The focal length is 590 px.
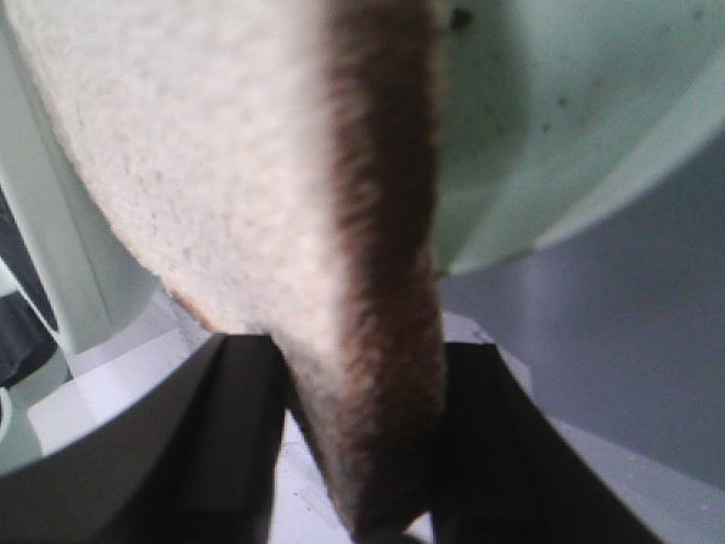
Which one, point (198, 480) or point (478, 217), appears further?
point (478, 217)

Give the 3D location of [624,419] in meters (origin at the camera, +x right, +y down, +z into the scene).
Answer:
(0.047, 0.027, 0.110)

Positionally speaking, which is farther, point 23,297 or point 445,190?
point 23,297

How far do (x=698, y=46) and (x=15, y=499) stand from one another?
0.09m

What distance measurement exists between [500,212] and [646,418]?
0.04 m

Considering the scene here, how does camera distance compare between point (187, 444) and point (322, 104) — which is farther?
point (187, 444)

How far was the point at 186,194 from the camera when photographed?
103mm

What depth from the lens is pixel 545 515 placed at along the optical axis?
0.241 ft

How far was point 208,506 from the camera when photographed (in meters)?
0.07

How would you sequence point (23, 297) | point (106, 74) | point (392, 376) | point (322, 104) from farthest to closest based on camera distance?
point (23, 297) > point (106, 74) > point (392, 376) > point (322, 104)

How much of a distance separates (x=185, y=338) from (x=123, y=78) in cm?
22.7

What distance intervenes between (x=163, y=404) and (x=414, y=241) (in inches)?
1.78

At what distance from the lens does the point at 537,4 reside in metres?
0.08

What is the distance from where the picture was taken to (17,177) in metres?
0.17

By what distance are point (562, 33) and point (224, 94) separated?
4.7 cm

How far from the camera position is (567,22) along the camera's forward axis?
8.1cm

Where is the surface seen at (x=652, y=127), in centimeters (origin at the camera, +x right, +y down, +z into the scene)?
(3.8, -1.9, 7.9)

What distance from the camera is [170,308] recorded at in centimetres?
30.7

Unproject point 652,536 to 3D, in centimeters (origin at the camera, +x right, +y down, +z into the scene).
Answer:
(3.3, 3.0, 7.1)

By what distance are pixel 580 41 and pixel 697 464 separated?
0.237 ft

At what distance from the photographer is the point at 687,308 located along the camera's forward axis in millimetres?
92

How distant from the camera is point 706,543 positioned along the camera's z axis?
0.355 feet

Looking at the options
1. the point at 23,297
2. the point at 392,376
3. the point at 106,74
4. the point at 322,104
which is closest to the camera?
the point at 322,104
